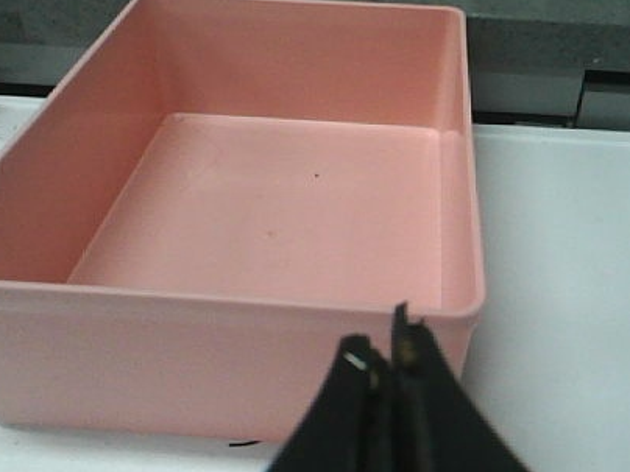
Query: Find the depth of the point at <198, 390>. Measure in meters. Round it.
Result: Maybe 0.35m.
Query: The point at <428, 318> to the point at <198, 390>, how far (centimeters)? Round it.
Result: That's roughly 11cm.
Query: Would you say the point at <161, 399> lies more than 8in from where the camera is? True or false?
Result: True
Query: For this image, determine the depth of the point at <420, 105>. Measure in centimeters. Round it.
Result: 59cm, roughly.
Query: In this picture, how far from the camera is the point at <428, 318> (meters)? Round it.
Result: It's about 0.30m away.
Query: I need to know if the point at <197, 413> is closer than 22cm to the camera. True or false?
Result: False
